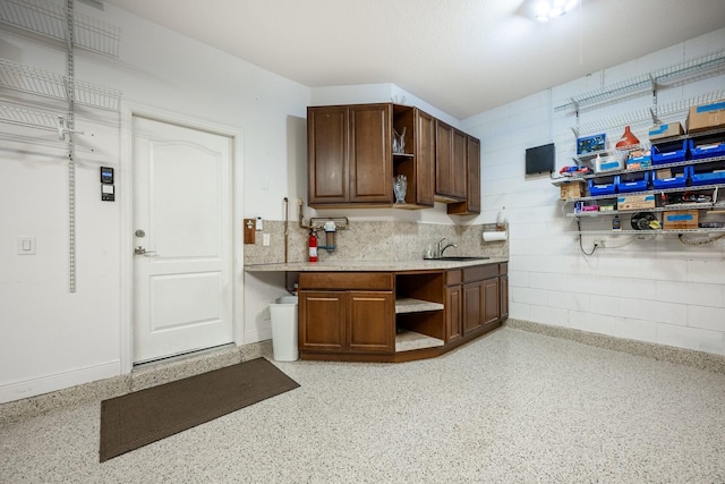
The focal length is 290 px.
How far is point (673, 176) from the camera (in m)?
2.564
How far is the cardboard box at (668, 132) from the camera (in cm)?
255.9
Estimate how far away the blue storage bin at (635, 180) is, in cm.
278.9
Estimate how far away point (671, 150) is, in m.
2.586
